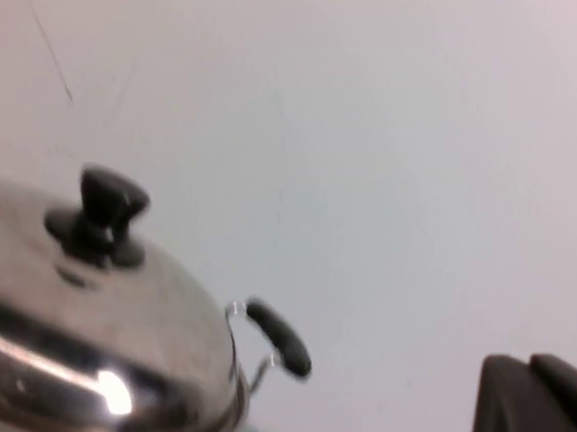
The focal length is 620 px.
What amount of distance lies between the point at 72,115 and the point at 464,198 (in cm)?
36.7

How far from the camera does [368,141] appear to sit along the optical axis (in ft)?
1.891

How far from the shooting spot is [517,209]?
0.606 m

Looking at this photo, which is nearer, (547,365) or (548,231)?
(547,365)

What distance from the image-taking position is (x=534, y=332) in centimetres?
64.2

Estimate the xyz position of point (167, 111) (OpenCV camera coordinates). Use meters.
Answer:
(-0.108, -0.093, 0.556)

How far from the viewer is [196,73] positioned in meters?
0.549

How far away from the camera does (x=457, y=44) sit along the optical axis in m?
0.557

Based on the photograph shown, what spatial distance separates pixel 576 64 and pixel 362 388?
372mm

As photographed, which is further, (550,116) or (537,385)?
(550,116)

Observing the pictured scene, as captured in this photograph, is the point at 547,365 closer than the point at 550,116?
Yes

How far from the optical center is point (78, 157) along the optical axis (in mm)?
563

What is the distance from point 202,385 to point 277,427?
0.380 meters

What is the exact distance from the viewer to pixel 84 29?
534 mm

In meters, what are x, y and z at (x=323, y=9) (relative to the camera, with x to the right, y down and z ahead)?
(0.030, -0.176, 0.541)

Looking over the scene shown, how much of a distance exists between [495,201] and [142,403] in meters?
0.433

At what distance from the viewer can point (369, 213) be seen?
0.596 metres

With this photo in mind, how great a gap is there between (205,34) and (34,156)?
0.188 meters

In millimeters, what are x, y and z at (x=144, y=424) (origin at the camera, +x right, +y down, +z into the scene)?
(-63, 91, 271)

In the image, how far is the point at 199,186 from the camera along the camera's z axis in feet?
1.896

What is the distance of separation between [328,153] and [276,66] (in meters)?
0.092
